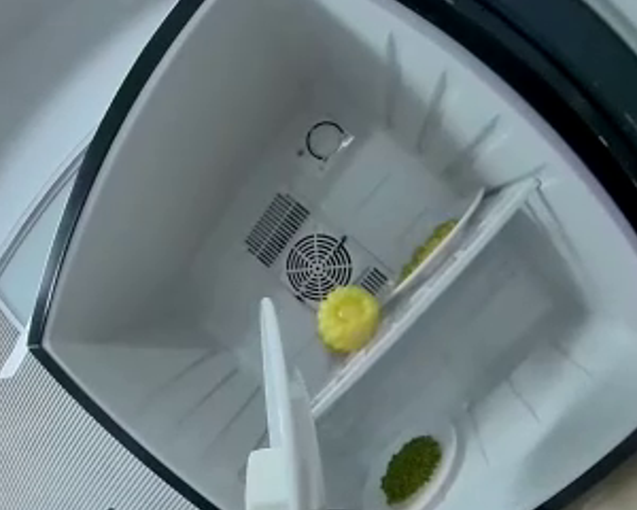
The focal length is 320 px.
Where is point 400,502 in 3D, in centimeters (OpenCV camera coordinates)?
(9.3, 26.2, 27.1)

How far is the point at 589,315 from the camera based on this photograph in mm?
271

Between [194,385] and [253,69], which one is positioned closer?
[253,69]

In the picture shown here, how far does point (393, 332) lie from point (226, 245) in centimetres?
27.5

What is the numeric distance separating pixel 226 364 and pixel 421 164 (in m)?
0.344

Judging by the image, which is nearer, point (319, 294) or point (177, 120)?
point (177, 120)

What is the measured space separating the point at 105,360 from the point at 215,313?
6.68 inches

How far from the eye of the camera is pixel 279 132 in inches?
15.20

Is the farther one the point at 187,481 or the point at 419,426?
the point at 419,426

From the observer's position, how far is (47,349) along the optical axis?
0.245 m

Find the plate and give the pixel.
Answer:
(287,438)

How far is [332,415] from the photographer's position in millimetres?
397

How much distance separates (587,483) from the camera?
0.158 metres

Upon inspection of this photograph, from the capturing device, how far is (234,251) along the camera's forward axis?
1.384 feet

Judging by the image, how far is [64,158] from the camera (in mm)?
1417

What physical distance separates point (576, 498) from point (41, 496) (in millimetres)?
1990

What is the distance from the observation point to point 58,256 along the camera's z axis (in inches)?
9.06

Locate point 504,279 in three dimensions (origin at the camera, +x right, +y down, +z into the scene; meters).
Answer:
(0.212, 0.018, 0.343)
